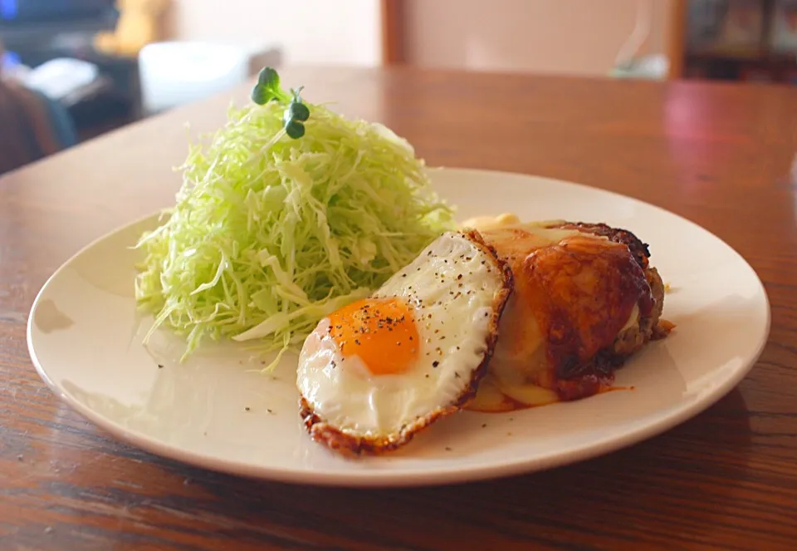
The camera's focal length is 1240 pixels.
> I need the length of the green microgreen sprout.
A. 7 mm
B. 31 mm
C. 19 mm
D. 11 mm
B
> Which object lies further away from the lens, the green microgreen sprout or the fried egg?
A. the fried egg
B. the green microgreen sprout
B
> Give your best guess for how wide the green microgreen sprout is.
20 mm.
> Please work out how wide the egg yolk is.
31 mm.
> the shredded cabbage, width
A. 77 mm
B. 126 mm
B
